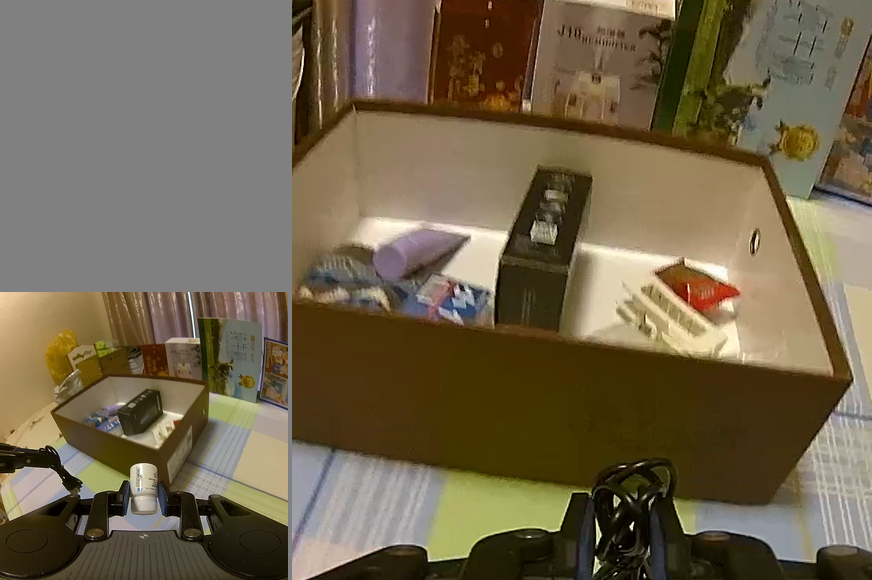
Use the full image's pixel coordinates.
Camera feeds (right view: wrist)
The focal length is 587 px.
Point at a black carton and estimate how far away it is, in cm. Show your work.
Pixel: (543, 253)
Edges: (507, 241), (572, 256)
Size in the image = √((572 − 507)² + (256 − 241)²) = 67 px
True size ≈ 4.3 cm
Distance from the camera = focal length × true size ÷ size in the image = 587 × 4.3 ÷ 67 = 37.7 cm
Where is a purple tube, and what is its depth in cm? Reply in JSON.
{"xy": [421, 249], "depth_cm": 40.6}
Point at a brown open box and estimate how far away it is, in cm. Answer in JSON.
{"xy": [516, 402], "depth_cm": 28.1}
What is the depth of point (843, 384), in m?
0.269
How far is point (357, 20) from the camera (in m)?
1.266
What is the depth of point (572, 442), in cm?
30.3
